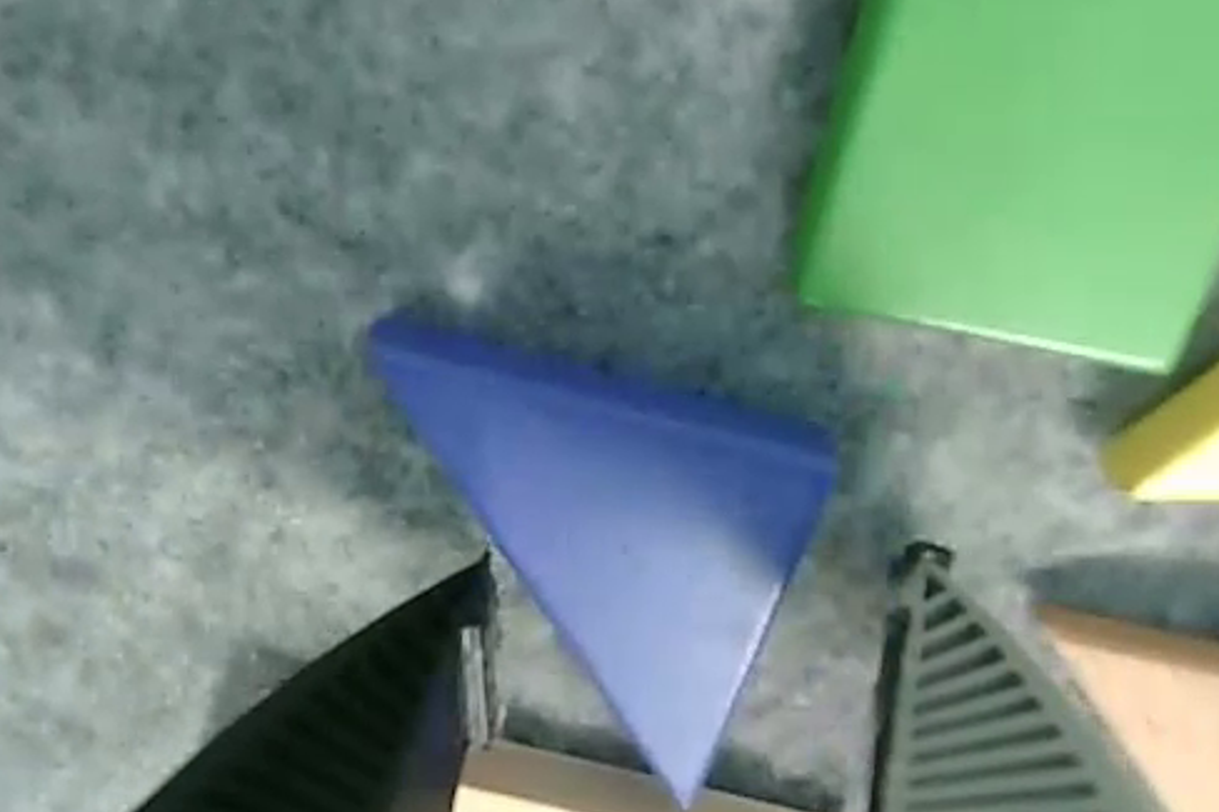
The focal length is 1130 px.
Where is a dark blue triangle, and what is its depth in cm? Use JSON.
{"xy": [603, 515], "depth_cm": 11.4}
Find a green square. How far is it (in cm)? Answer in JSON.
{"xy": [1052, 123], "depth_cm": 9.4}
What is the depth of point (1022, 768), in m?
0.090
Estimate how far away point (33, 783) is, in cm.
14.9
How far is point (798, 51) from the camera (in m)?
0.103
